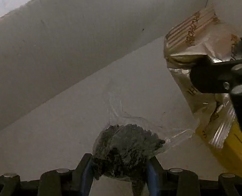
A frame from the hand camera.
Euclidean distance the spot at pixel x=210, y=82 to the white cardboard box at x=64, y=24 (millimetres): 106
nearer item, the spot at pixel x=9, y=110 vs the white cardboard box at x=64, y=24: white cardboard box at x=64, y=24
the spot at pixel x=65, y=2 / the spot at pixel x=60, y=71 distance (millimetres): 67
